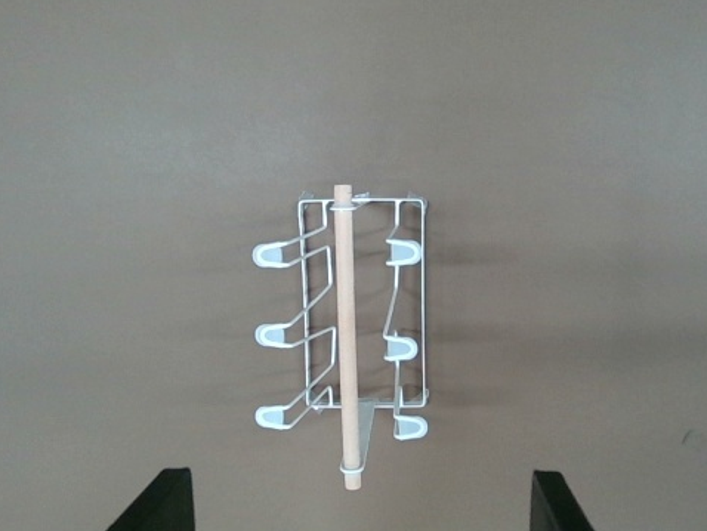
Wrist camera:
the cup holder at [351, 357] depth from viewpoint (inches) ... 18.0
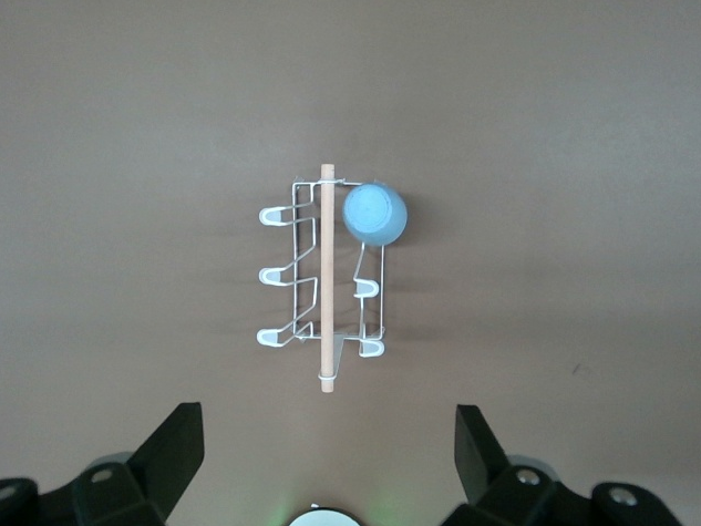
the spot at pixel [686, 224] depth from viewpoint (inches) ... 23.7
